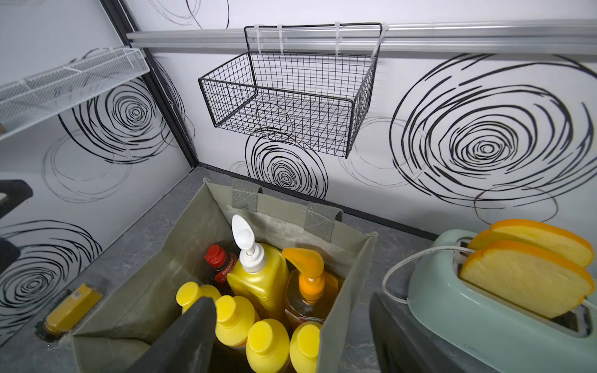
<question>From the camera, how far is the spot at pixel (294,322), in cm?</question>
<answer>By my estimate, the spot at pixel (294,322) is 29.6 cm from the camera.</answer>
<question>What's the depth of the spot at pixel (373,361) in this frame, in cm?</question>
<answer>Relative to the camera, the spot at pixel (373,361) sits at a depth of 38.8 cm.</answer>
<question>The spot at pixel (128,285) — depth, in cm?</question>
<answer>The spot at pixel (128,285) has a depth from the camera of 22.5 cm.</answer>
